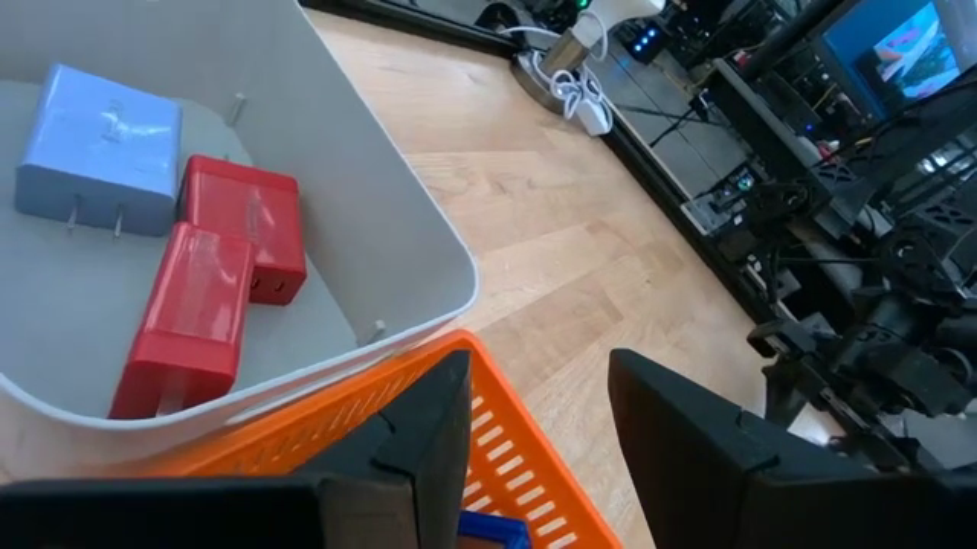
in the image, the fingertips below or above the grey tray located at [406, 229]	below
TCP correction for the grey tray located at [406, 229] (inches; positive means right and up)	(-1.9, +0.1)
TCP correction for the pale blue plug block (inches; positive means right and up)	(-6.4, +1.8)
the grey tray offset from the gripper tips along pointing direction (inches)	4.3
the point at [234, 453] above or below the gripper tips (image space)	below
